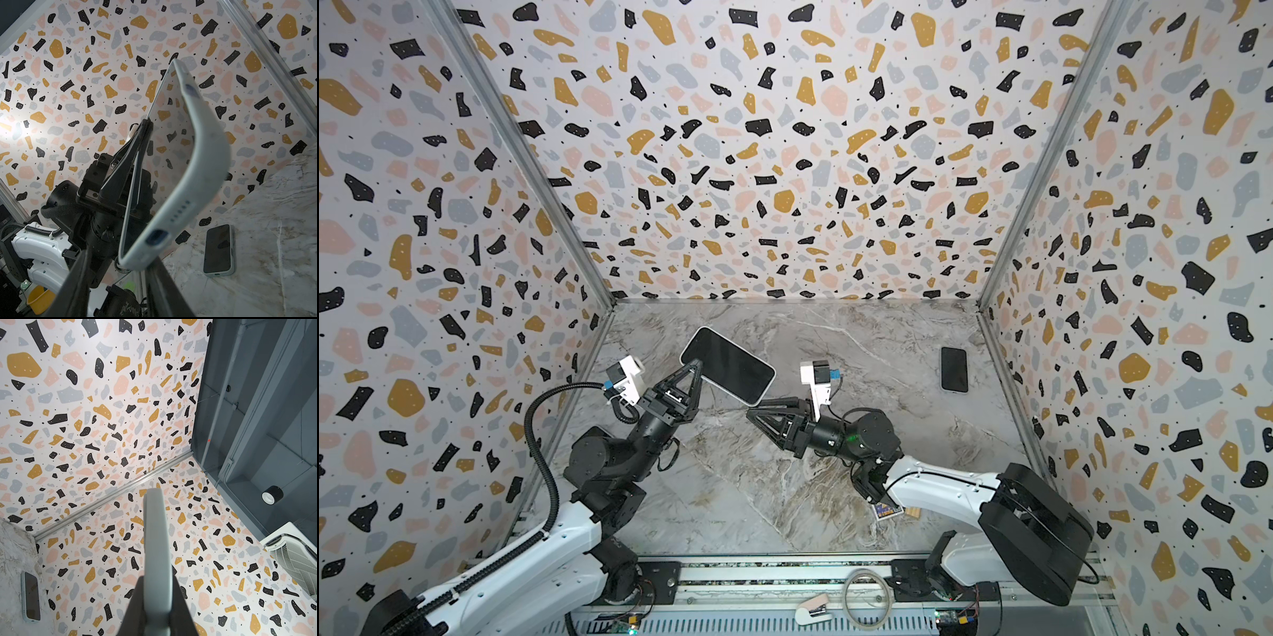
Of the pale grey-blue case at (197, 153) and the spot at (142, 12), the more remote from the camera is the spot at (142, 12).
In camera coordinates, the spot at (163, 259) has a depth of 0.619m.
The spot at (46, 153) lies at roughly 0.613m from the camera.
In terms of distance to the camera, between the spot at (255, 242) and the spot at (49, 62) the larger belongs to the spot at (49, 62).
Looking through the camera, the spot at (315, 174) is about 0.572m away.
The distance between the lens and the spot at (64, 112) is 0.621m.
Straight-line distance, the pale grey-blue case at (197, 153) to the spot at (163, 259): 0.652m.
